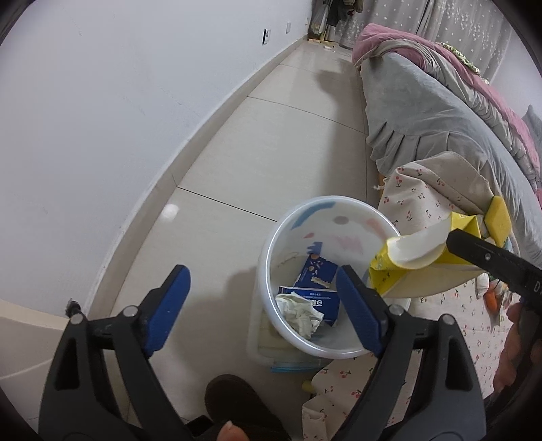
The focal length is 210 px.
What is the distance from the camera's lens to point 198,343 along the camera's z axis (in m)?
0.39

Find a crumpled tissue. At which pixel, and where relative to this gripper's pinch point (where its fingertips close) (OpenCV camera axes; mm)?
(300, 314), offset (51, 101, 124)

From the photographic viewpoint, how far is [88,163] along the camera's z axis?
0.26 meters

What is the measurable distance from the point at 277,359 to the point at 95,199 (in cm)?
44.4

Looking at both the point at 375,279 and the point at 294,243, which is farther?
the point at 294,243

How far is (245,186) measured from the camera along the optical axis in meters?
0.62

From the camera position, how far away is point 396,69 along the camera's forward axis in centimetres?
50.3

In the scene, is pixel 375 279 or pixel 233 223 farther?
pixel 233 223

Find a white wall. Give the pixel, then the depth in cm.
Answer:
[102,119], 25.5 cm

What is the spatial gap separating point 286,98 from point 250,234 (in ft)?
2.40

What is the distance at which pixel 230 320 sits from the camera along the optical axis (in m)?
0.43

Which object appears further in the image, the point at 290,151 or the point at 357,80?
the point at 357,80

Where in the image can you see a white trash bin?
[271, 268]

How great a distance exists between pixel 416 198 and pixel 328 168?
0.46 metres

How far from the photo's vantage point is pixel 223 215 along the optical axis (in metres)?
0.56

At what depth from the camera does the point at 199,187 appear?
0.60m

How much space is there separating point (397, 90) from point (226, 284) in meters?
0.77

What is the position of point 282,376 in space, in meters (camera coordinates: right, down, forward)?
(0.045, 0.377, 0.372)

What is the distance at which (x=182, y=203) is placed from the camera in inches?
22.33

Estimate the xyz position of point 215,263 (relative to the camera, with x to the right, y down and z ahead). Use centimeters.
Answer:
(-11.6, 12.4, 49.6)
